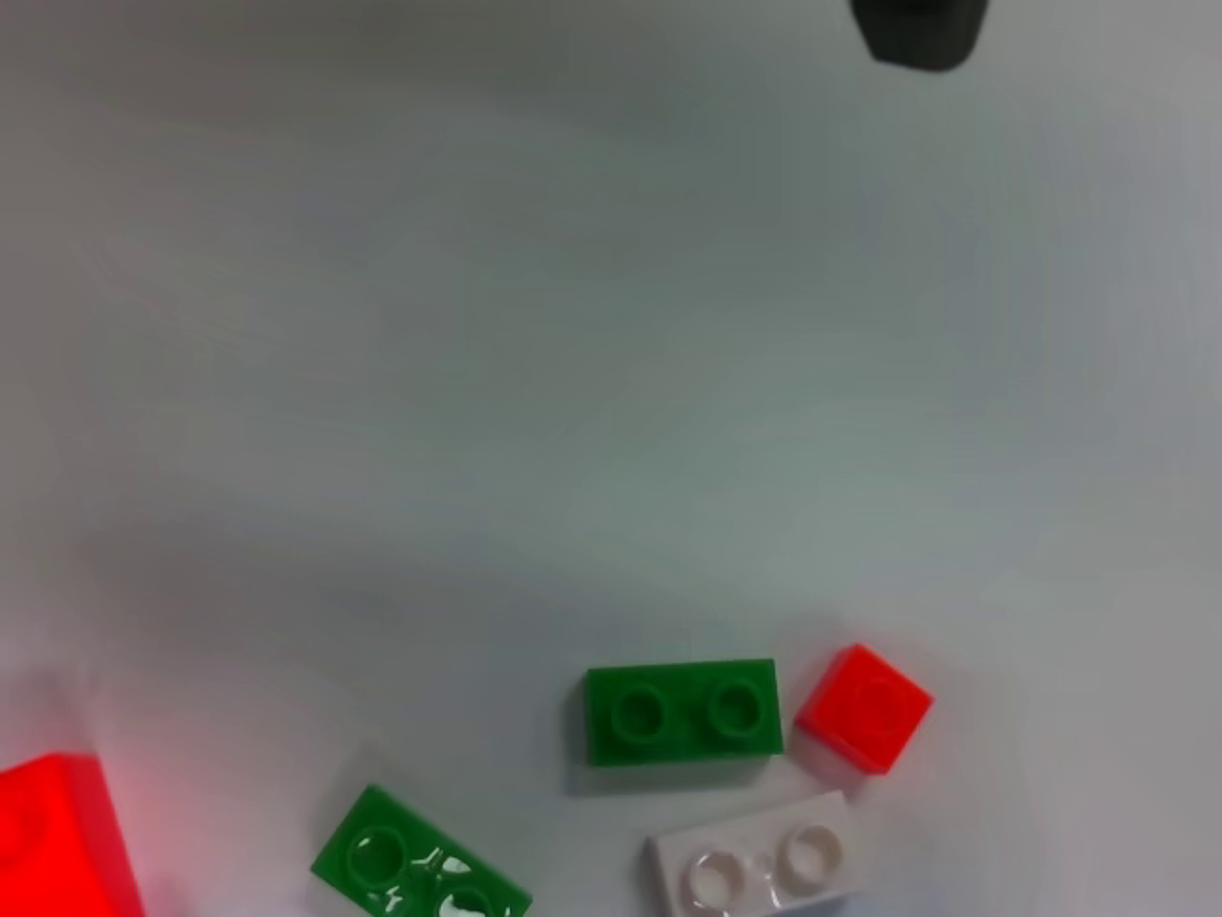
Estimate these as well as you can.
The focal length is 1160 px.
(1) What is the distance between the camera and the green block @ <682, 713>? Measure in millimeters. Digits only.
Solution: 187
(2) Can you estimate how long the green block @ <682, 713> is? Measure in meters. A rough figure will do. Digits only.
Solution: 0.03
